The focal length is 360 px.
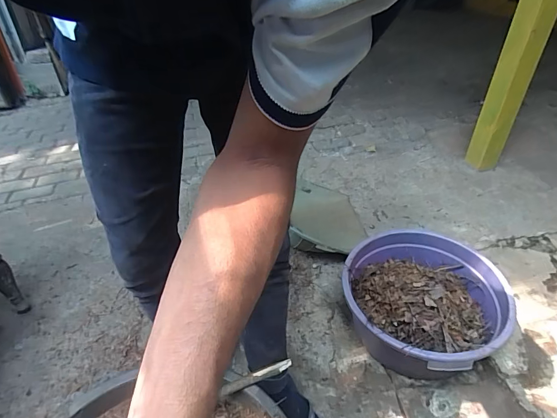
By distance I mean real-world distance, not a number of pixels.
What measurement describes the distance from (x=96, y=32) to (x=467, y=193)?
1.671 meters

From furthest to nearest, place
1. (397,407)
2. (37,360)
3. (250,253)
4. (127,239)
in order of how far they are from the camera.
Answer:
(37,360)
(397,407)
(127,239)
(250,253)

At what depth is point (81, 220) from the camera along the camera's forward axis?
1.644 meters

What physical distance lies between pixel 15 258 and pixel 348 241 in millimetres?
1341

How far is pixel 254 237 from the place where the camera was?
29.8cm

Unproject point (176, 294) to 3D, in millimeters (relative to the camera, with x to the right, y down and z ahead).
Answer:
(-77, 65, 275)

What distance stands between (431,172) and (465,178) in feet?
0.520

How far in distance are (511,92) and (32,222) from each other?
227.2 centimetres

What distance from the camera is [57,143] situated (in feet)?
8.018

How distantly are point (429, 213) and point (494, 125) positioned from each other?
0.566 meters

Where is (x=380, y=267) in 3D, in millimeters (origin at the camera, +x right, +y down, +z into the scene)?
(329, 190, 1170)

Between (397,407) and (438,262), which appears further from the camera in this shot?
(438,262)

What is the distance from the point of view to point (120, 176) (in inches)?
22.43

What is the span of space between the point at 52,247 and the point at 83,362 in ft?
2.078

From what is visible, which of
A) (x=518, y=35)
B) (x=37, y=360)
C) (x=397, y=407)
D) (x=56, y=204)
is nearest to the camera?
(x=397, y=407)

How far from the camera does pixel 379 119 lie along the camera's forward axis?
242.3 centimetres

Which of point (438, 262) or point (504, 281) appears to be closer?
point (504, 281)

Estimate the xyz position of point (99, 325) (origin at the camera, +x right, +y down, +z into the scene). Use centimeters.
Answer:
(-58.2, 38.1, 117.8)

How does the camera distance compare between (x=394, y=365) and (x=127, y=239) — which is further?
(x=394, y=365)

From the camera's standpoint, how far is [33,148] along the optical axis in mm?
2403

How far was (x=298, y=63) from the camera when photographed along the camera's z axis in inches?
10.50

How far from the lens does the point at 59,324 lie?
118.7 centimetres

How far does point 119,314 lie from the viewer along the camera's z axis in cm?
120.6
